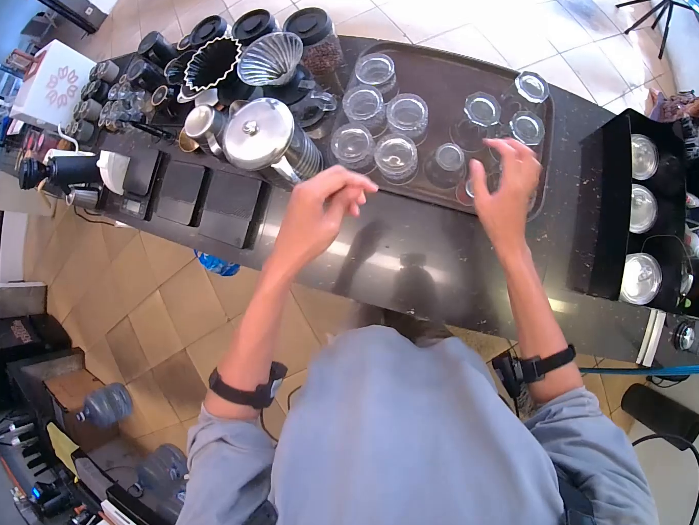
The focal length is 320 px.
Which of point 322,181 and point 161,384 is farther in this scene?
point 161,384

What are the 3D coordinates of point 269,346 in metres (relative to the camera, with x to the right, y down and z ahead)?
(-0.100, 0.104, 0.374)

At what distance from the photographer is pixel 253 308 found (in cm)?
34.7

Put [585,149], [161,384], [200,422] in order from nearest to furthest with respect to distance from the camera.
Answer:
[200,422] → [585,149] → [161,384]

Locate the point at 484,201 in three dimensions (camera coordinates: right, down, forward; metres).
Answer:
(0.176, -0.080, 0.382)

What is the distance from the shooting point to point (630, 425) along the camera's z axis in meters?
1.157

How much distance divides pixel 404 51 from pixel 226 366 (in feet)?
2.360

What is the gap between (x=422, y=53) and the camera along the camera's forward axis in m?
0.598

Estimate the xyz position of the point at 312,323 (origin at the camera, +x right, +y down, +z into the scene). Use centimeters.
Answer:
(-18.5, 29.8, 152.3)

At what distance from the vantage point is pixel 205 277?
1705 millimetres

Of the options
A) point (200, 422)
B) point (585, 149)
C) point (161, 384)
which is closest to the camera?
point (200, 422)

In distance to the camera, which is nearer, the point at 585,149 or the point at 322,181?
the point at 322,181

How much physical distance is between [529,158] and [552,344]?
0.856 feet

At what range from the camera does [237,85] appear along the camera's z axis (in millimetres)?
577

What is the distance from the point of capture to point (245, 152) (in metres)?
0.442

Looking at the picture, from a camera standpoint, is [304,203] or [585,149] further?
[585,149]

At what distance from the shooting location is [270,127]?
42.7 centimetres

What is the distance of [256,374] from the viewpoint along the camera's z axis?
354 millimetres

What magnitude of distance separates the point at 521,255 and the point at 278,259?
308 mm

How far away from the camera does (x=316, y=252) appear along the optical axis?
353mm

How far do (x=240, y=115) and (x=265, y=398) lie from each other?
1.360ft

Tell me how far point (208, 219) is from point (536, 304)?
0.669 metres

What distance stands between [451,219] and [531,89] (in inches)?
16.02
